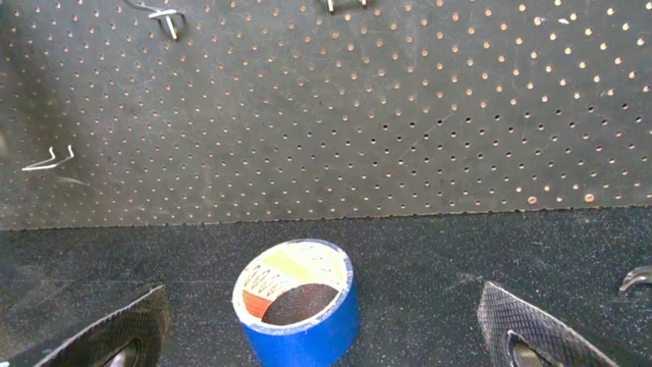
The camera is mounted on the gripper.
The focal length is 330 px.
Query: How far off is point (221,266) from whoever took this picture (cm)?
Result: 34.5
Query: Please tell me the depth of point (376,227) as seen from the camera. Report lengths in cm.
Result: 36.1
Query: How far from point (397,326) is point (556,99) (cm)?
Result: 23.9
